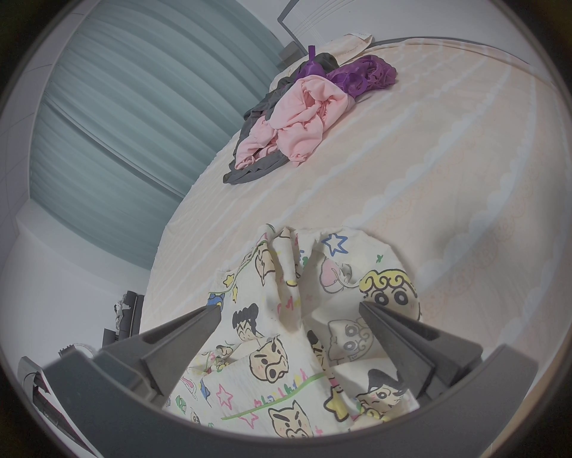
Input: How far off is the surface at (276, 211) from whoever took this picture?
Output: 23.1 cm.
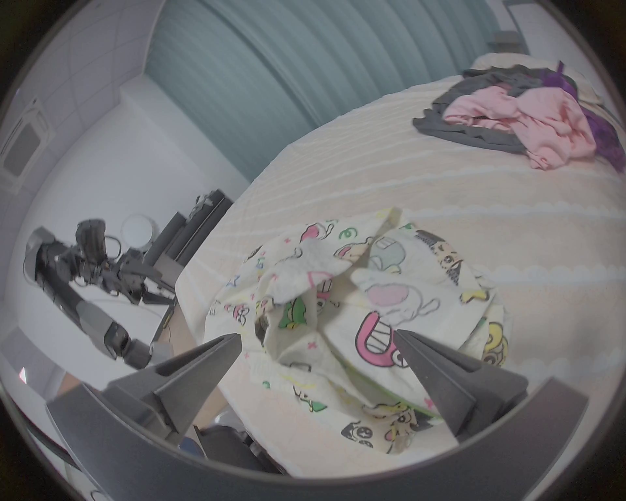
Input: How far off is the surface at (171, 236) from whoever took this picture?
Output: 182.3 cm.
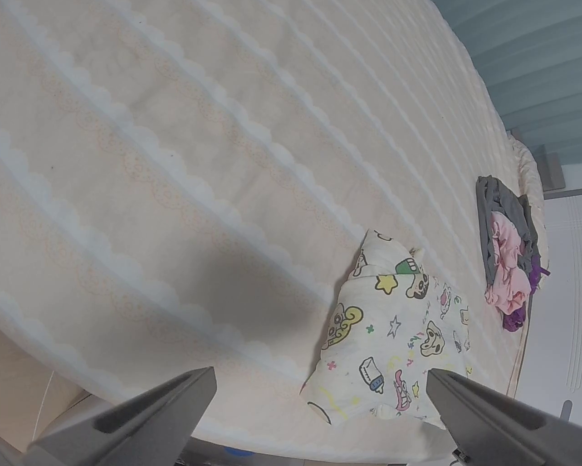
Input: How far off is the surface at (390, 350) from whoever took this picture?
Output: 19.6 cm.
